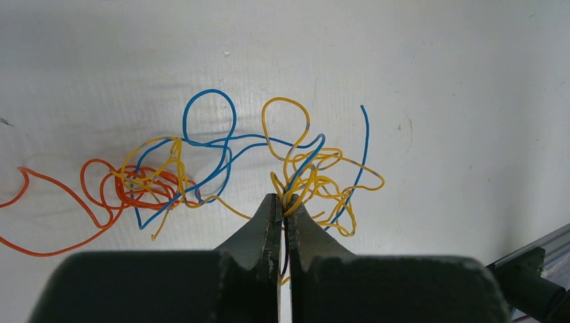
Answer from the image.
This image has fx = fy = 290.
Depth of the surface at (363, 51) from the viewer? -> I'd estimate 0.253 meters.
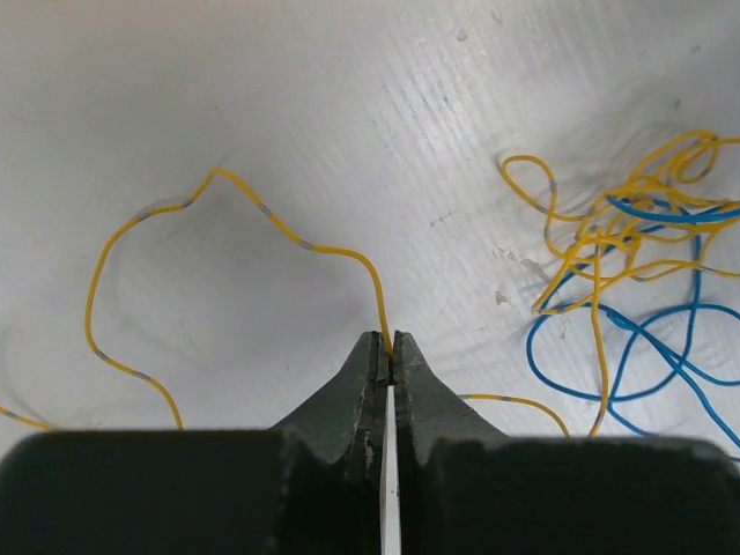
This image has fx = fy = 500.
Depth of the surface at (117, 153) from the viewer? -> I'd estimate 0.159 meters.
